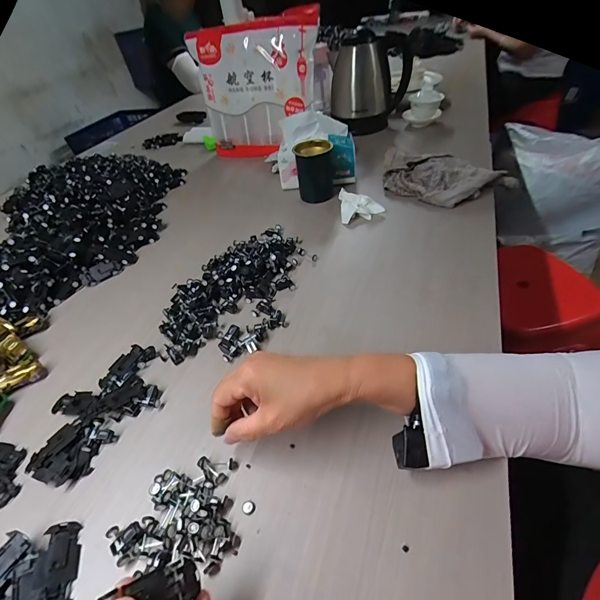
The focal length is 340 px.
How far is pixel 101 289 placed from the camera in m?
0.58

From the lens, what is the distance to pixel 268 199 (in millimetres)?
800

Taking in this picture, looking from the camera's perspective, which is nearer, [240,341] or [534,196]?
[240,341]

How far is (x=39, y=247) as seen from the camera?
1.919 ft

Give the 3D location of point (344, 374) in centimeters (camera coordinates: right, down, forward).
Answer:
(3.8, 6.5, 29.7)

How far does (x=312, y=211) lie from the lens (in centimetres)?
71.4

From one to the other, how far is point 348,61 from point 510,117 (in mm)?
1099

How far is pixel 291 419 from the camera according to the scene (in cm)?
29.0

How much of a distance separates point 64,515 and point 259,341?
0.846 feet

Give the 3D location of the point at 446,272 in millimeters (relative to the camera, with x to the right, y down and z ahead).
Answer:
(282, -53, 658)

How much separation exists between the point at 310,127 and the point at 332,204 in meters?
0.16

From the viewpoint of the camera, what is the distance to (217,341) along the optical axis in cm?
45.4

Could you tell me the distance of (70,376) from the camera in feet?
1.48

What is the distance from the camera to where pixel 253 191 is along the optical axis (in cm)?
83.6

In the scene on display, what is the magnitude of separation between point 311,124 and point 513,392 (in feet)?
1.94

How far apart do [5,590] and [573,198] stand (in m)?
1.33

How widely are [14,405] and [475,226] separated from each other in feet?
2.45

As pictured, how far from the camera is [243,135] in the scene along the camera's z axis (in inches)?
35.68

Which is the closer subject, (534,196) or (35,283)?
(35,283)

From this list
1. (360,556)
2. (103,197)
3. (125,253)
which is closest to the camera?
(360,556)

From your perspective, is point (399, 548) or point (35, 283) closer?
point (399, 548)

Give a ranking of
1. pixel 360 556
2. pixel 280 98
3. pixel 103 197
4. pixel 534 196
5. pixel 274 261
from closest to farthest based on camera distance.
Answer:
1. pixel 360 556
2. pixel 274 261
3. pixel 103 197
4. pixel 280 98
5. pixel 534 196

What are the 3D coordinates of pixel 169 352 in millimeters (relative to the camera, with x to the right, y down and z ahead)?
(-171, 68, 448)
